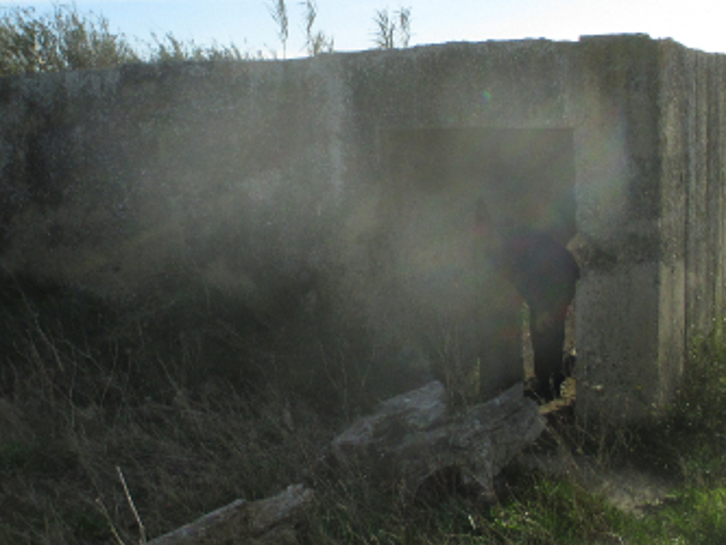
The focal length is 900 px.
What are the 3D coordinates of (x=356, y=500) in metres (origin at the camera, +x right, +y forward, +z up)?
(-0.03, 3.67, -0.90)

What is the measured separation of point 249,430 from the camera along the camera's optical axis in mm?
4309

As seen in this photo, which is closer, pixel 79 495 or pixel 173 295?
pixel 79 495

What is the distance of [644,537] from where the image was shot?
347 cm

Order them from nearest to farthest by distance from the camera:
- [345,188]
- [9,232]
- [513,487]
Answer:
[513,487] < [345,188] < [9,232]

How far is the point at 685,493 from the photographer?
3838 millimetres

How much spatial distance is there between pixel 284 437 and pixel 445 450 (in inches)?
30.2

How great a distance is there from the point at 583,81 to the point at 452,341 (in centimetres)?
165

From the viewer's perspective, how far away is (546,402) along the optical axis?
17.4 ft

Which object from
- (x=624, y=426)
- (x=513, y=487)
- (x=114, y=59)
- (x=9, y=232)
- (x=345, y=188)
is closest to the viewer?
(x=513, y=487)

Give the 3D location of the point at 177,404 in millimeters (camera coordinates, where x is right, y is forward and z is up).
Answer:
(-963, 4680, -679)

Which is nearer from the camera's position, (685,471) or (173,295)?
(685,471)

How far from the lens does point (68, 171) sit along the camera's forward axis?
6265 millimetres

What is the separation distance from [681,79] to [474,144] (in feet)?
4.39

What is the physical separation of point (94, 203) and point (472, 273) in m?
2.67

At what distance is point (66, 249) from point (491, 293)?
300 centimetres

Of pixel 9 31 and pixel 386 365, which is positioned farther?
pixel 9 31

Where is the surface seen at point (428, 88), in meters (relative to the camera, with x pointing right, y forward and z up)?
(0.37, 5.13, 1.06)

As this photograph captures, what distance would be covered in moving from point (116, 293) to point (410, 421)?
113 inches

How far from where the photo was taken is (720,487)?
12.8ft

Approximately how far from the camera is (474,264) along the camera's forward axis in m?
5.63

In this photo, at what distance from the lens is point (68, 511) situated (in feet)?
12.4

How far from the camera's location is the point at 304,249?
5650 mm
